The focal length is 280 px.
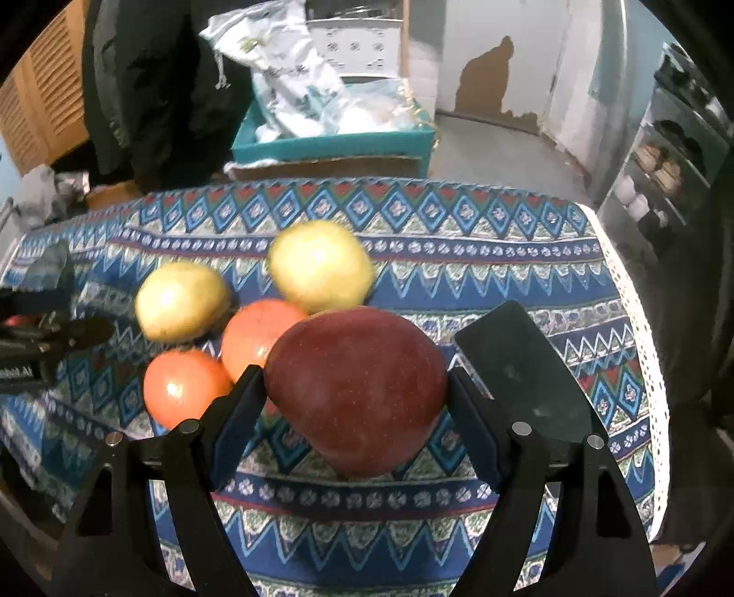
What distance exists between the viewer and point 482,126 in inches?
49.26

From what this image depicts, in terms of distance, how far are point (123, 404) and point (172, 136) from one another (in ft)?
1.93

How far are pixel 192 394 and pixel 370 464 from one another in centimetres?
10.7

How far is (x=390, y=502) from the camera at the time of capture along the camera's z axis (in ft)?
0.47

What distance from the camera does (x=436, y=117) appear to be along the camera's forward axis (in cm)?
128.9

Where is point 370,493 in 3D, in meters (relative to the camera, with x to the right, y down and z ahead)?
(0.010, 0.125, 0.148)

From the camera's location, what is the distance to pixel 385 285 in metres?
0.24

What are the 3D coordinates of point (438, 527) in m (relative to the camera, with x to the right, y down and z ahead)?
(0.053, 0.146, 0.129)

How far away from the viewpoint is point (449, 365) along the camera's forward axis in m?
0.20

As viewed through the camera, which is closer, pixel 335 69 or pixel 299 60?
pixel 299 60

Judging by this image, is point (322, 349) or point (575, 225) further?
point (575, 225)

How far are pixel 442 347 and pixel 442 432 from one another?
6.5cm

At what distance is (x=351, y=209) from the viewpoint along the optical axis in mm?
265

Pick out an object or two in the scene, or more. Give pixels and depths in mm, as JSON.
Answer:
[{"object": "dark red apple", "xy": [358, 391], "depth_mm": 88}]

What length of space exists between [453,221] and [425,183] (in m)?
0.05

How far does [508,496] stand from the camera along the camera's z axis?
46 millimetres

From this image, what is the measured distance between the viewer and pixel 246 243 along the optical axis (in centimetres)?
25.9

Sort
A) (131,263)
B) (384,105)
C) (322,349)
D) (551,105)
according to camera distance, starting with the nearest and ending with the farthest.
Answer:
(322,349)
(131,263)
(384,105)
(551,105)
